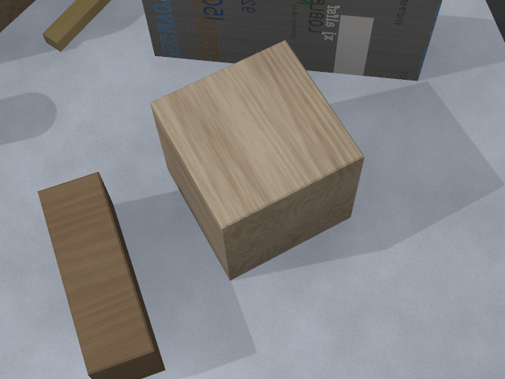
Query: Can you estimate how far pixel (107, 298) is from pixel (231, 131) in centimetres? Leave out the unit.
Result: 8
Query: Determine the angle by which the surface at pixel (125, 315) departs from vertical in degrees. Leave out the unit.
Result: 90
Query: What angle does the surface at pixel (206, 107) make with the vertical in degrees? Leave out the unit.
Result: 90
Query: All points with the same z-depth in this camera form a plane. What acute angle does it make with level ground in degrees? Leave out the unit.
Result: 25
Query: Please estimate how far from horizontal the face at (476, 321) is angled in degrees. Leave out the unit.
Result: 0
